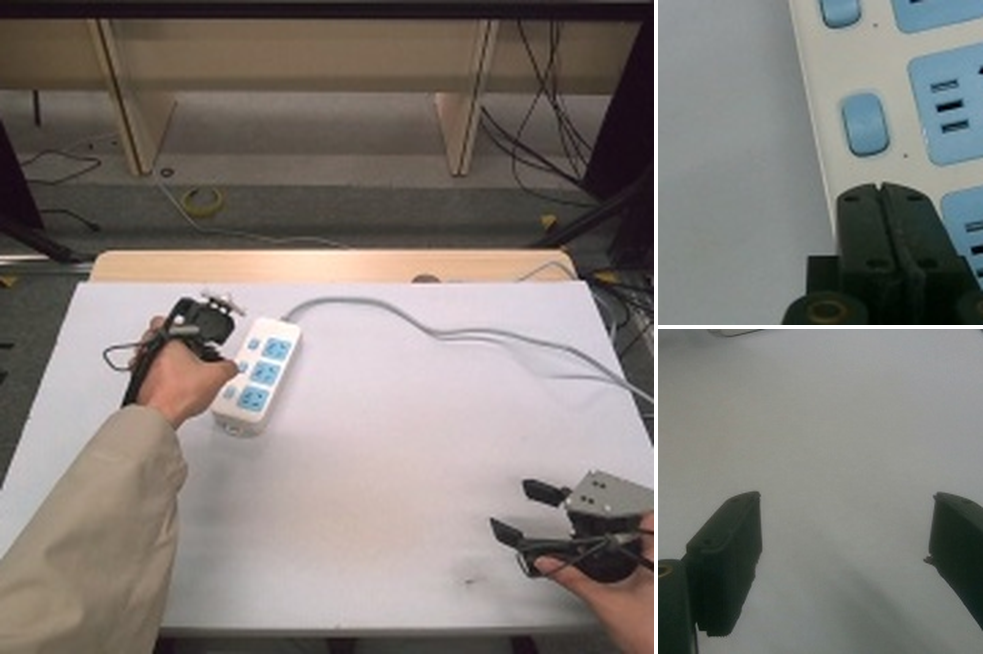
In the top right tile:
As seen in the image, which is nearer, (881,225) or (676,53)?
(881,225)

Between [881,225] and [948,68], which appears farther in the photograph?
[948,68]

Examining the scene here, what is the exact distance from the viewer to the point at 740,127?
192 mm

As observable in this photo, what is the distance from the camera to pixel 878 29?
0.160 m

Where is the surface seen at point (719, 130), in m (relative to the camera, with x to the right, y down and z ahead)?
(-0.037, -0.012, 0.193)

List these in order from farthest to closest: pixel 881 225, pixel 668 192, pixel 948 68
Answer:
1. pixel 668 192
2. pixel 948 68
3. pixel 881 225

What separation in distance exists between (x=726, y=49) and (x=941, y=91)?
0.089 m

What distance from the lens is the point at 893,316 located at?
3.10 inches

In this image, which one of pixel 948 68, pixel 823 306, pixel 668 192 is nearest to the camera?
pixel 823 306

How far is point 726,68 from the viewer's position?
0.653ft

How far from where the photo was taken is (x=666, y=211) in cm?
18.8

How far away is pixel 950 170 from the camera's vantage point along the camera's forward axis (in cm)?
14.6

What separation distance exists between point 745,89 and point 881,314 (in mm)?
133

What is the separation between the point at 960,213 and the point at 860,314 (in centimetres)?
7.9

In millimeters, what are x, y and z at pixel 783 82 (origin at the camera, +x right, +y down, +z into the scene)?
(-13, -29, 194)

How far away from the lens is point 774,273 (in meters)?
0.177

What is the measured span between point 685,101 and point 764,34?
0.039m

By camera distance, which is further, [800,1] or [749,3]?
[749,3]

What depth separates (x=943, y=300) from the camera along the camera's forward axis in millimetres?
78

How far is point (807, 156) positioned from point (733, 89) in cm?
3.9

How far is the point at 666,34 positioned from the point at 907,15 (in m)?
0.098

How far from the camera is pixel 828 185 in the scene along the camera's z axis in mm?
152

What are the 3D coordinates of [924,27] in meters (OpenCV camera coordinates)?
(0.031, -0.041, 0.158)
